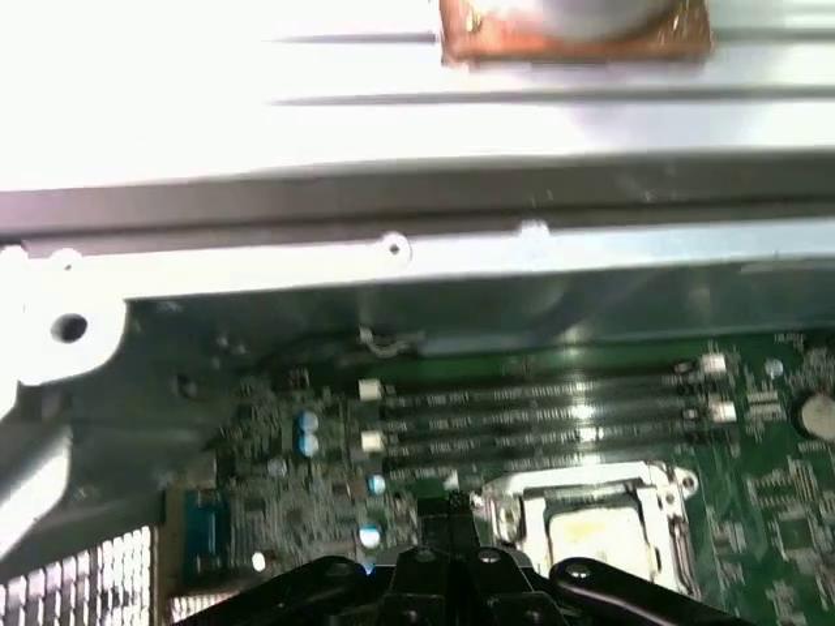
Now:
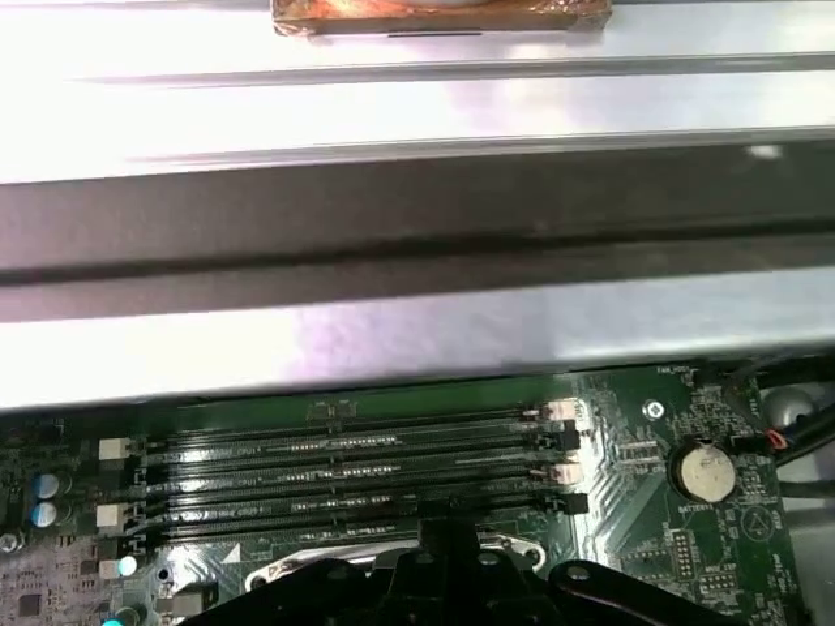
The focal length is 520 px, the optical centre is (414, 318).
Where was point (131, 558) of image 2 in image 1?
[380, 479]
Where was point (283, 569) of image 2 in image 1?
[491, 491]
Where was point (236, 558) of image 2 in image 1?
[455, 482]
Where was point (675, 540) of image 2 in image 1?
[797, 470]
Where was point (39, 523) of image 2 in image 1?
[306, 452]
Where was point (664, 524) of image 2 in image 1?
[788, 458]
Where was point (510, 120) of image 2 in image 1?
[634, 137]
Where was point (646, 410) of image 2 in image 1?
[767, 367]
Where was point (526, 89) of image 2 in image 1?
[644, 112]
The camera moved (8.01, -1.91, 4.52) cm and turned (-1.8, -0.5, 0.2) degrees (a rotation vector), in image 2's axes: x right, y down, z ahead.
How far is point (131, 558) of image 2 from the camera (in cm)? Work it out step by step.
Match in image 1: (380, 479)
Lens distortion: small
With the camera's turn undone = (380, 479) rotated by (1.8, 0.5, -0.2) degrees = (385, 461)
Parallax in x = 385 - 131 = 254 px
Pixels from centre = 385 - 414 = -29 px
Depth = (focal length * move right - pixels from centre * move ahead) / parallax = (520 * 8.01 - (-29) * 4.52) / 254 = (4165.2 - (-131.08)) / 254 = 4296.28 / 254 = 16.9 cm
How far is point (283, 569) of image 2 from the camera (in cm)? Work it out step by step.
Match in image 1: (491, 491)
Lens distortion: small
With the camera's turn undone = (491, 491) rotated by (1.8, 0.5, -0.2) degrees = (495, 473)
Parallax in x = 495 - 283 = 212 px
Pixels from centre = 495 - 414 = 81 px
Depth = (focal length * move right - pixels from centre * move ahead) / parallax = (520 * 8.01 - 81 * 4.52) / 212 = (4165.2 - 366.12) / 212 = 3799.08 / 212 = 17.9 cm
